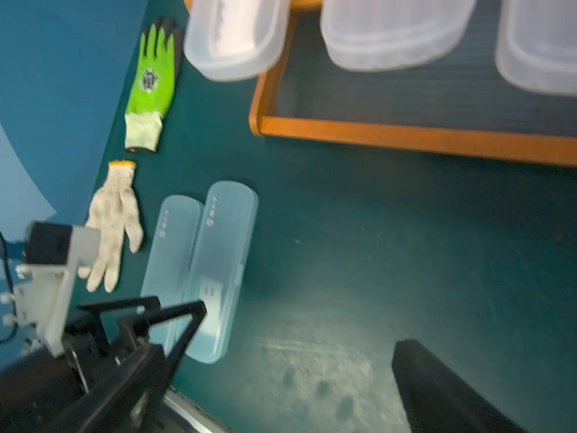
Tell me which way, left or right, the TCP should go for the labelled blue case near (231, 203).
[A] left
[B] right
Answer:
A
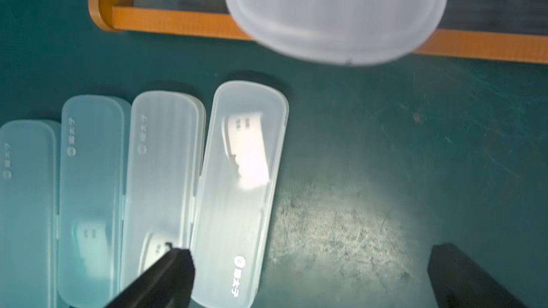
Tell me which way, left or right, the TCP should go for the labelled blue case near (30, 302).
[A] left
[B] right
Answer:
A
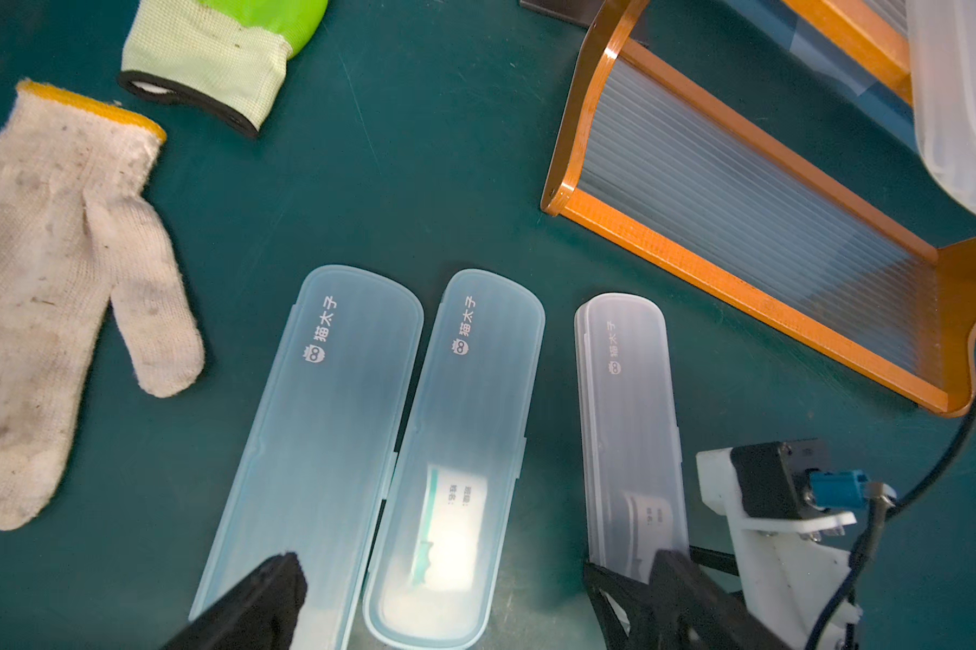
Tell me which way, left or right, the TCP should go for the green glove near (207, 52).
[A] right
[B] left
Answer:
B
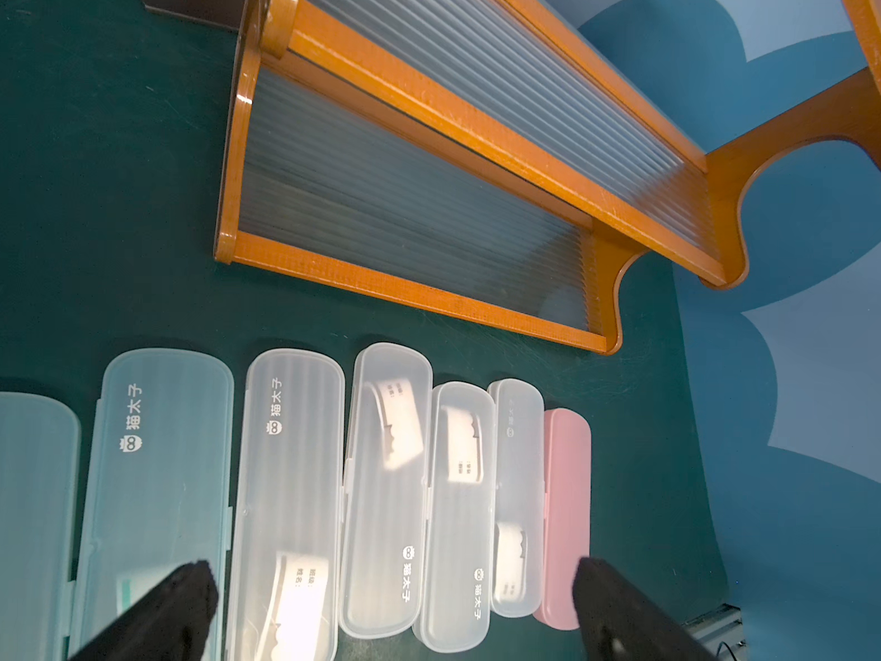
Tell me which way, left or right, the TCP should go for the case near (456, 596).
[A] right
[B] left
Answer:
A
